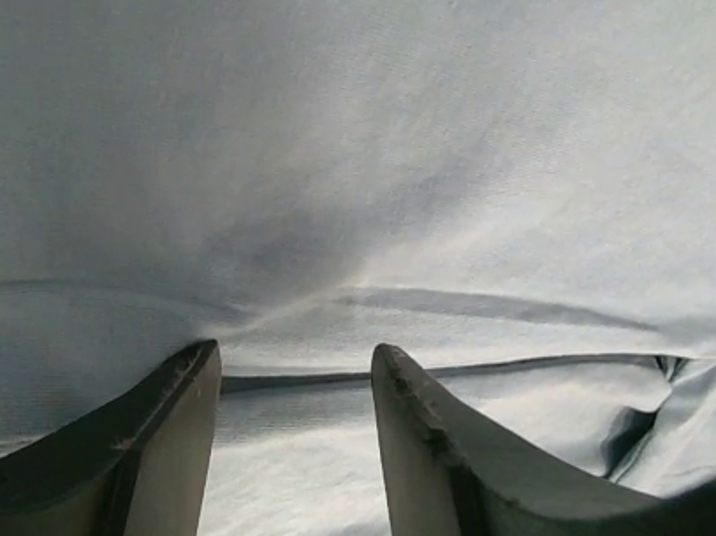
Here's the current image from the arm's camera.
- Camera-to-surface at <509, 201> range? Report lengths in centimeters.
- 16.5 cm
- Camera-to-surface at <67, 340> range? Report lengths in centimeters.
- 12.5 cm
- Next, the distance between the surface at <400, 450> and the surface at <509, 201>. Report lengths in centimeters.
- 7.1 cm
- what depth is the surface at <222, 213> at
Report lengths in centimeters.
- 12.8 cm
- how much deeper in the frame is the surface at <630, 382> than the surface at <535, 217>
Report lengths in centimeters.
- 8.0 cm
- Is the surface at <679, 94> less than 9 cm out from the lens? (yes/no)
- no
- Give me the direct distance from the surface at <535, 217> to the surface at <67, 340>. Report lengths in centimeters.
- 11.3 cm
- depth of the surface at <400, 450>
Report lengths in centimeters.
- 11.9 cm
